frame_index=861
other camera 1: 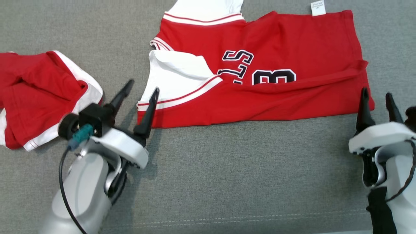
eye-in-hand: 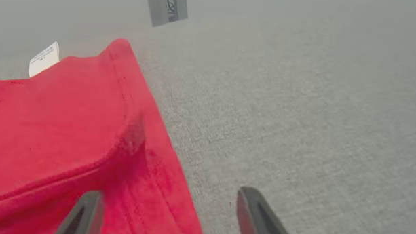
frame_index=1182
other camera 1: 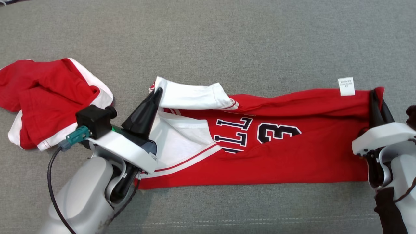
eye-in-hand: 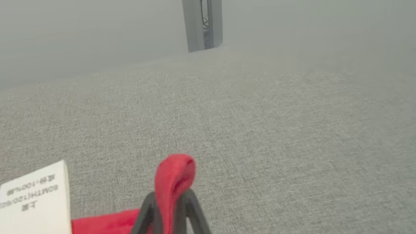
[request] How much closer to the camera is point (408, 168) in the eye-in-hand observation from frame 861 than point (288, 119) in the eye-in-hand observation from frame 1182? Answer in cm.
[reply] 7.2 cm
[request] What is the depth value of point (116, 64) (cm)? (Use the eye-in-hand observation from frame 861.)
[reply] Around 23.3 cm
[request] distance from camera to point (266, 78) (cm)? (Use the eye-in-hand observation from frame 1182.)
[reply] Around 28.8 cm
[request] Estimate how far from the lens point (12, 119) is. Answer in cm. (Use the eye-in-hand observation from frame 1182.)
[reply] Around 26.8 cm
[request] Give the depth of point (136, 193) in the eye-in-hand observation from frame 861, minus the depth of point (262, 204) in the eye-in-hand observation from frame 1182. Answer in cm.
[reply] -3.4 cm
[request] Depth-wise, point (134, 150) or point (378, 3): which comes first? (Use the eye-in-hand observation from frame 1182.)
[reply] Point (134, 150)
